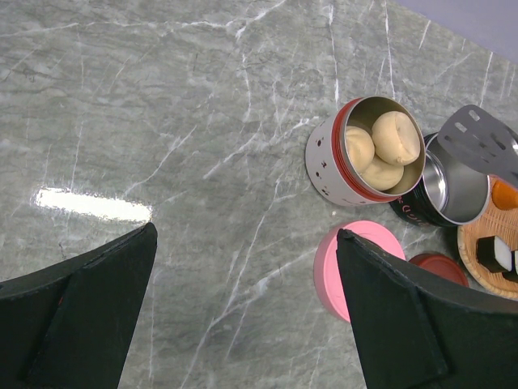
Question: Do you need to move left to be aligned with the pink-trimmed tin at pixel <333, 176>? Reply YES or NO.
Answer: NO

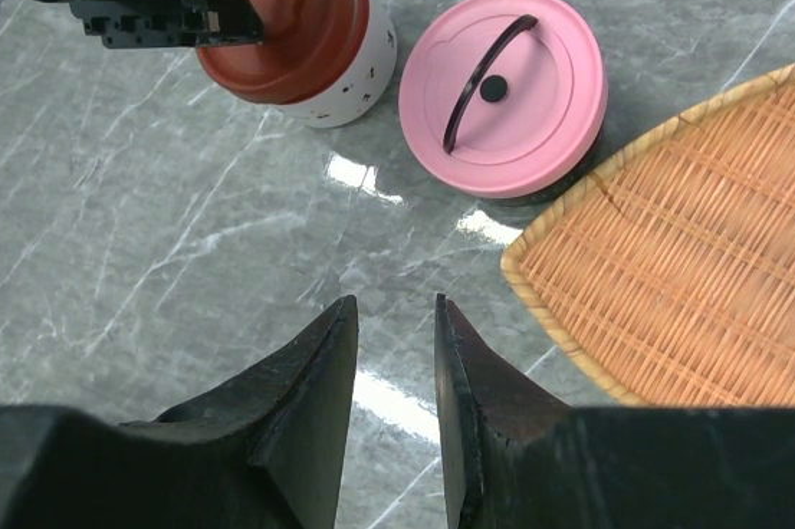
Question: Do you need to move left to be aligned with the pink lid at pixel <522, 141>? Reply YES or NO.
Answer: NO

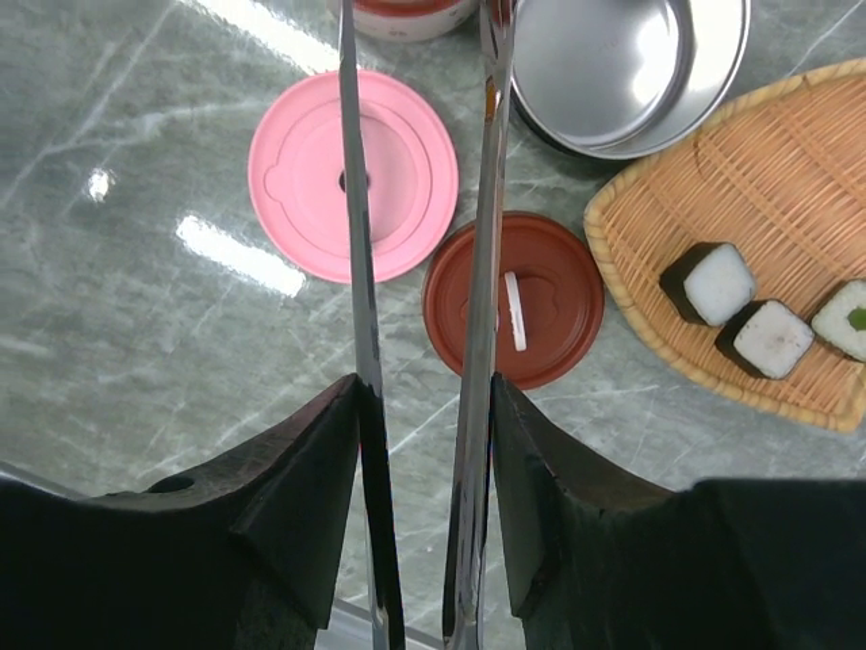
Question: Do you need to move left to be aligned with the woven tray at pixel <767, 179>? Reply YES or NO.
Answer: NO

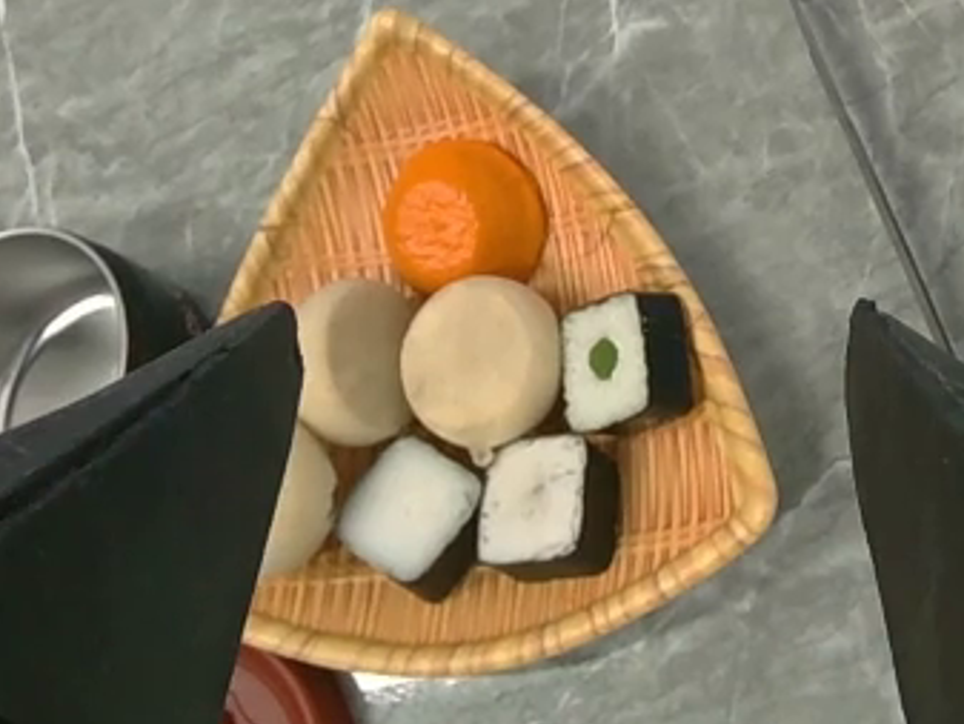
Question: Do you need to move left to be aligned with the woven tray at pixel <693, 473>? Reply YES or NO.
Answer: NO

